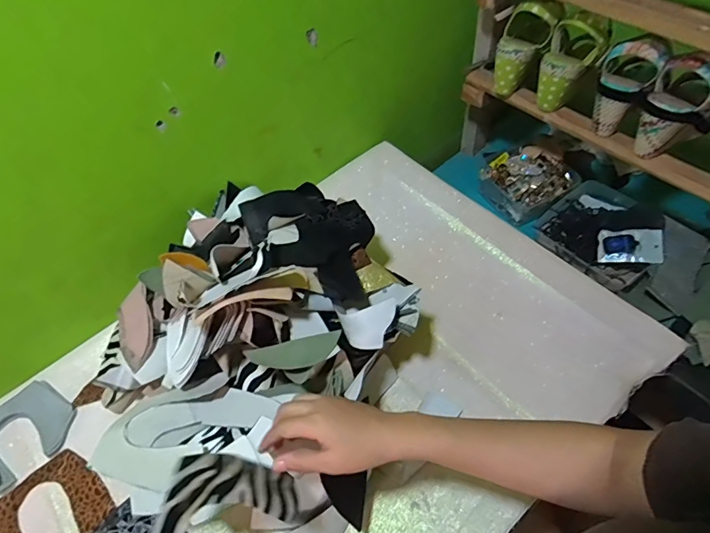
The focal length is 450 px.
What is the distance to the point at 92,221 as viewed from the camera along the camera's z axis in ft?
2.033

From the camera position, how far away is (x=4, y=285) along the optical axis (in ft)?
1.950

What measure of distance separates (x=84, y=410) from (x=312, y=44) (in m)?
0.629

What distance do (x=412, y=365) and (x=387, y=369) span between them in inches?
1.64

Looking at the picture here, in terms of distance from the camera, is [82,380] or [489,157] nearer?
[82,380]

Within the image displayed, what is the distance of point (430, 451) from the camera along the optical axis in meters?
0.407

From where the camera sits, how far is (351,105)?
0.823m

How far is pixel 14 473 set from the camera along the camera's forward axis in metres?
0.604

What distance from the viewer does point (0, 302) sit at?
60.4 cm

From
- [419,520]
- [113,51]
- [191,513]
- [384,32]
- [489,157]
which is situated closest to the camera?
[191,513]

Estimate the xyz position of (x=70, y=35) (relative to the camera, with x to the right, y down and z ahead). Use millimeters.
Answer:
(-292, -236, 464)

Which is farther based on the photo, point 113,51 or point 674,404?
point 674,404

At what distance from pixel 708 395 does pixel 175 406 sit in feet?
2.556

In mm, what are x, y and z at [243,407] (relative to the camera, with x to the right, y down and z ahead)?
(-133, 168, 538)

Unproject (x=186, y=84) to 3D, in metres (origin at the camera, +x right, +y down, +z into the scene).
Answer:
(-0.215, -0.233, 0.578)

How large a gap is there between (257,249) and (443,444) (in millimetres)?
291

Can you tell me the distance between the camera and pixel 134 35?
1.643ft

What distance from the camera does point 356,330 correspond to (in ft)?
1.770

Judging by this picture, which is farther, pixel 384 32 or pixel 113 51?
pixel 384 32

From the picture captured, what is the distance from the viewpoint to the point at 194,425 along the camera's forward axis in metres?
0.529

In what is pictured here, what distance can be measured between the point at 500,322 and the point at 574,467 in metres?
0.312

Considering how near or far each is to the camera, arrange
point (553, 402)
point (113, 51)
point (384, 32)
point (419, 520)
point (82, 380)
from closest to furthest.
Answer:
point (113, 51) < point (419, 520) < point (553, 402) < point (82, 380) < point (384, 32)

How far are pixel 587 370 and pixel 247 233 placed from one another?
501 millimetres
